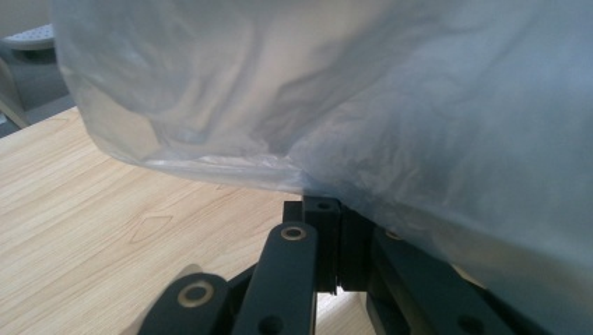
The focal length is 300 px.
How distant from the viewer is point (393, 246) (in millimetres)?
70

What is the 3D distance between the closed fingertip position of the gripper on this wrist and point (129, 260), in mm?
157

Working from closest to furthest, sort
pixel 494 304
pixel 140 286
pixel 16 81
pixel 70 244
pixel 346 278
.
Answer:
pixel 494 304 → pixel 346 278 → pixel 140 286 → pixel 70 244 → pixel 16 81

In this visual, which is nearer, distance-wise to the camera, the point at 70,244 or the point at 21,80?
the point at 70,244

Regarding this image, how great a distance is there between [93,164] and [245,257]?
0.532 feet

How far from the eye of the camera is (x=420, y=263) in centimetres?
6.3

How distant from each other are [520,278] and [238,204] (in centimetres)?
18.5

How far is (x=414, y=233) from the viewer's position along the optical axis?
75 millimetres

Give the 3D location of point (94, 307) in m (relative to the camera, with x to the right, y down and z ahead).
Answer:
(-0.122, 0.085, 0.181)

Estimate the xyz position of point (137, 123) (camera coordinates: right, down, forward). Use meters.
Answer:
(-0.059, -0.016, 0.112)

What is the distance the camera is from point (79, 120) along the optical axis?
29.0 cm

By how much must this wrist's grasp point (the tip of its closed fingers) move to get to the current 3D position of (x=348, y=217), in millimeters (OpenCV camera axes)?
(5, 6, -30)

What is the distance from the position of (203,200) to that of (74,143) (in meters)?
0.146

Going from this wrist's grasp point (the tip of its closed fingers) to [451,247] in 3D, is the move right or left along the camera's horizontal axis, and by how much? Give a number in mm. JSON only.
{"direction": "right", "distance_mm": 26}

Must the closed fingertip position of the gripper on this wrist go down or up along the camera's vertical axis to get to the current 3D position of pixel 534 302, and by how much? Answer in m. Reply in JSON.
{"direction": "down", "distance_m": 0.017}

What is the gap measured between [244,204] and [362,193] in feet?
0.488

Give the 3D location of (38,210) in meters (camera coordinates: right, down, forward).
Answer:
(-0.195, 0.032, 0.227)

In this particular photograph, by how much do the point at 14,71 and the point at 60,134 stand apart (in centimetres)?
163.2

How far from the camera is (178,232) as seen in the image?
21.0cm

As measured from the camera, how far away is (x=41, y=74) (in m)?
1.393

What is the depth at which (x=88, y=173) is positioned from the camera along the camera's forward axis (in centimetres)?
24.7

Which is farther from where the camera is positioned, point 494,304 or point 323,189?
point 323,189

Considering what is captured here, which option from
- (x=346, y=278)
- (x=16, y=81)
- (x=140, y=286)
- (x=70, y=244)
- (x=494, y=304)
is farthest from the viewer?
(x=16, y=81)

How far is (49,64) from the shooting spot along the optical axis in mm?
1438

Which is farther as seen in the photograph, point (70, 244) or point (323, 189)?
point (70, 244)

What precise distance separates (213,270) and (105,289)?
67mm

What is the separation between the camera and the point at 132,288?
0.614 feet
